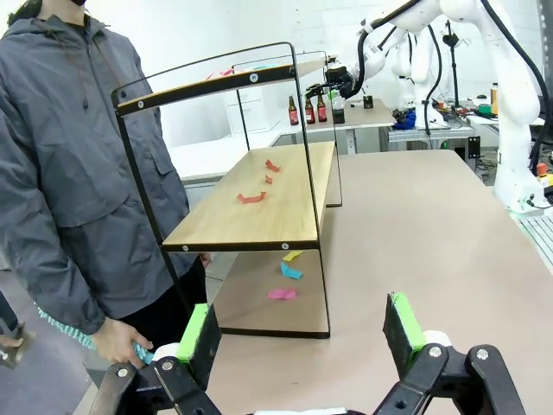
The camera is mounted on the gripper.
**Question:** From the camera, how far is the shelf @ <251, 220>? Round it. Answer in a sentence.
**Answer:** The distance between the lens and the shelf @ <251, 220> is 15 inches.

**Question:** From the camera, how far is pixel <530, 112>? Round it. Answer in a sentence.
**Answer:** The distance between the lens and pixel <530, 112> is 25 inches.

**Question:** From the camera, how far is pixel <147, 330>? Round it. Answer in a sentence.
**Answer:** The distance between the lens and pixel <147, 330> is 25 inches.

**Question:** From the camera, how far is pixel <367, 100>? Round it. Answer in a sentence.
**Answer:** The distance between the lens and pixel <367, 100> is 84 inches.

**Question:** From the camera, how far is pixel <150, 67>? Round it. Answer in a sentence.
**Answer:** The distance between the lens and pixel <150, 67> is 75 inches.

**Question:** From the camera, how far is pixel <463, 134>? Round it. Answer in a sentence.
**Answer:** The distance between the lens and pixel <463, 134> is 64 inches.

